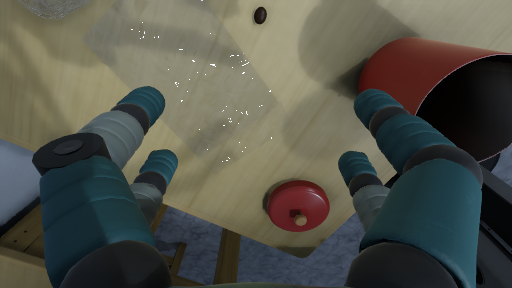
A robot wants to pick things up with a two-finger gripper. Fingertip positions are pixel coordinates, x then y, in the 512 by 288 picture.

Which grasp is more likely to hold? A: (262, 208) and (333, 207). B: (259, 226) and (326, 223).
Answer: A

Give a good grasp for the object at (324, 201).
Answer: [[263, 212], [334, 201]]

